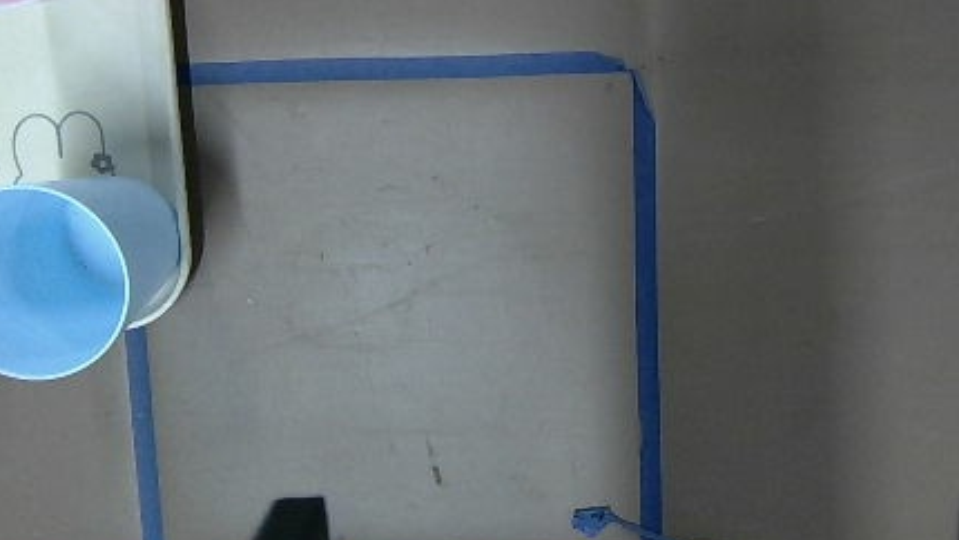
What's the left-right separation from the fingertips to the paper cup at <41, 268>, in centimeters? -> left 24.6 cm
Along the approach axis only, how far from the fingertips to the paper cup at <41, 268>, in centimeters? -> 28.4 cm
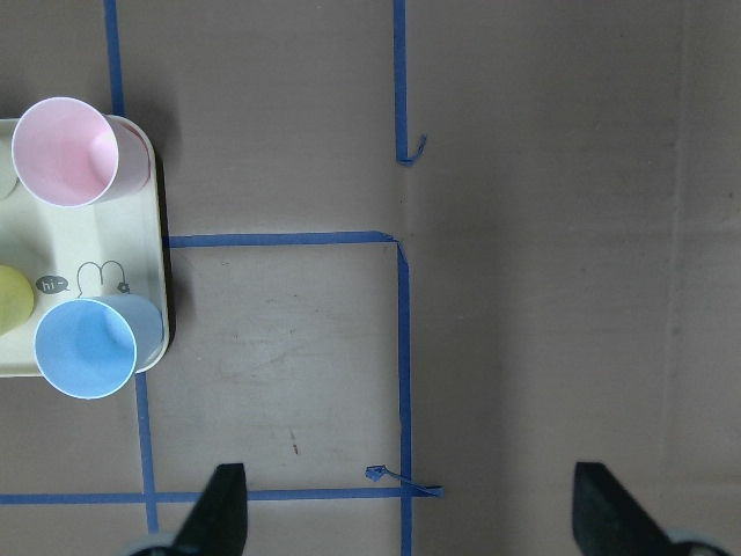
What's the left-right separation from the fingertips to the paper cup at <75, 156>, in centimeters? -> left 26.3 cm
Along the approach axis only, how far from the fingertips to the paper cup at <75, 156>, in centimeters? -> 30.1 cm
